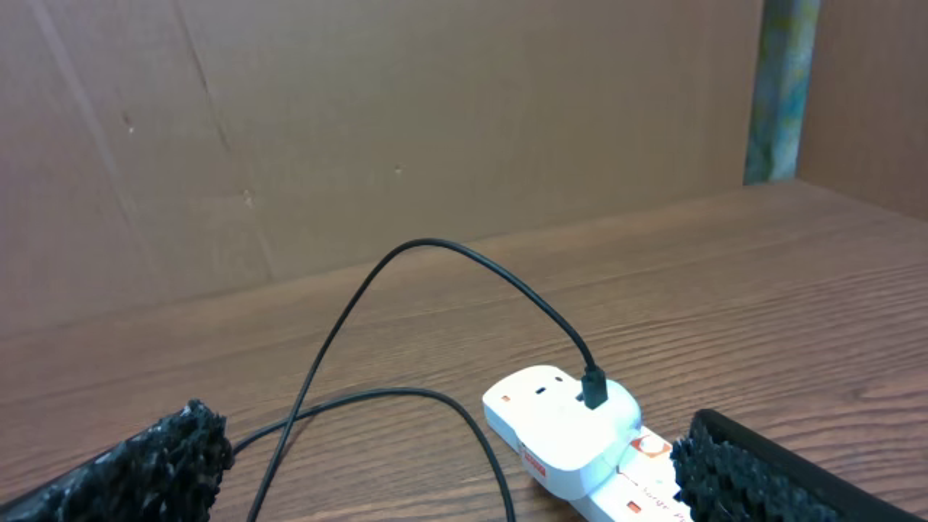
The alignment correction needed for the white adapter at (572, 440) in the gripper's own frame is 5.9 centimeters right and 12.1 centimeters down.
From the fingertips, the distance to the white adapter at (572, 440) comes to 17.8 centimeters.
